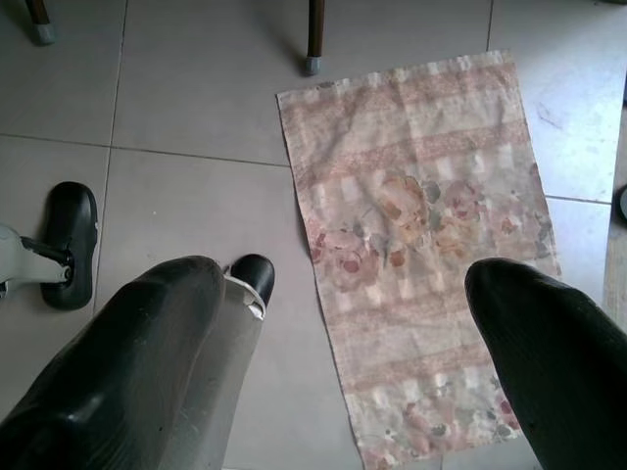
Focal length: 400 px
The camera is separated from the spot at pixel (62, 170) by 61.9 centimetres.
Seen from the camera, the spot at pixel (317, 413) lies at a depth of 63.3 centimetres.
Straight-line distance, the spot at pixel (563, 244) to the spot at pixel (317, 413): 49.2 centimetres.
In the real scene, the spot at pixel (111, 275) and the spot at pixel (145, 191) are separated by 14.4 centimetres, point to point.
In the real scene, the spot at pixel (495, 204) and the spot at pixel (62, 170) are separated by 69.6 centimetres, point to point.
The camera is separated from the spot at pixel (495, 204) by 64.4 centimetres.
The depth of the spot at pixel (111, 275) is 62.2 centimetres.
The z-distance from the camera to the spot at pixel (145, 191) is 62.2 centimetres.
